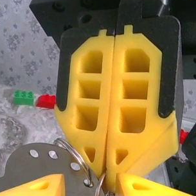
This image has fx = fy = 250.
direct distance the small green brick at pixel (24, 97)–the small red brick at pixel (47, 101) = 2.2 inches
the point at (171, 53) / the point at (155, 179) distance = 17.5 inches
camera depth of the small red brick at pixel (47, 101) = 24.4 inches
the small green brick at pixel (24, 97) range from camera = 23.9 inches
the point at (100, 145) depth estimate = 3.9 inches
